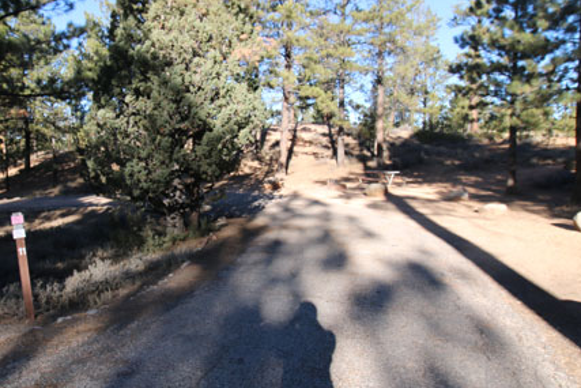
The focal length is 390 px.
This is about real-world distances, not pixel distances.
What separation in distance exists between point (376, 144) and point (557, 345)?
936 inches

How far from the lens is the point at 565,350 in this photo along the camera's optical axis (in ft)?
15.4

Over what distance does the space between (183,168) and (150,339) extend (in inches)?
194

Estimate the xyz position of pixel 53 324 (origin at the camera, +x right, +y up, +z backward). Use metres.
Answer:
(-3.12, -1.72, -4.66)

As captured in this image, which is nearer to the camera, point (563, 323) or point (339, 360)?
point (339, 360)

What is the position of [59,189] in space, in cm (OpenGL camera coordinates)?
(-1672, 30, -2582)

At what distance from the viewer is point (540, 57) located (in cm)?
1573

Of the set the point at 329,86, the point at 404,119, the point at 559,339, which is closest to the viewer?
the point at 559,339

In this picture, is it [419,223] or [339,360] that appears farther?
[419,223]

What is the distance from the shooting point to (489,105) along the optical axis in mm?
17896

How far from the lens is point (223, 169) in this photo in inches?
360

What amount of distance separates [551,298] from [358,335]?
3.38 m

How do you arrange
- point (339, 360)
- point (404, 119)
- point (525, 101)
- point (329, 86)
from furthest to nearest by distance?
point (404, 119) > point (329, 86) > point (525, 101) > point (339, 360)

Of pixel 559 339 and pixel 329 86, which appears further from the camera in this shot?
pixel 329 86

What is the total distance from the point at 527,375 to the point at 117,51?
29.2 ft

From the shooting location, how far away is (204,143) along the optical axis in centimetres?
837

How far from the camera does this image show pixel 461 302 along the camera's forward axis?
5.75m

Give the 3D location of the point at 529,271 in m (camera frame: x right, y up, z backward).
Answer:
(3.92, -1.34, -7.56)

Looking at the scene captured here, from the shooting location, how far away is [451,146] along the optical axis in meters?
32.9

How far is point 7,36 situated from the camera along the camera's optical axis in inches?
363

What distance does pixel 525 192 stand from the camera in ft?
62.0

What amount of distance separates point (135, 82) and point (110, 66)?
103cm

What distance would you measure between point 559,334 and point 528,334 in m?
0.38
